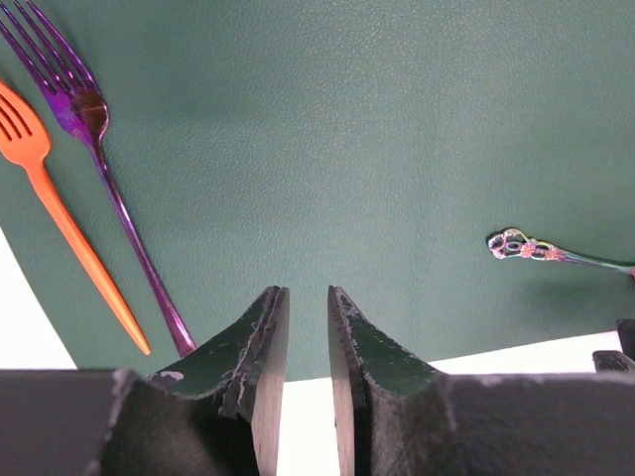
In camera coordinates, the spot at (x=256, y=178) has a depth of 18.1 cm.
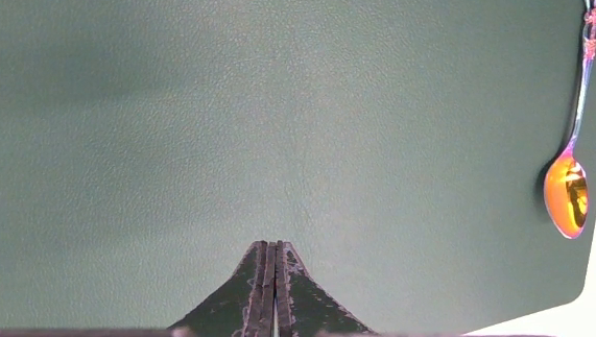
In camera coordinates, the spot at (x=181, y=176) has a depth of 23.8 cm.
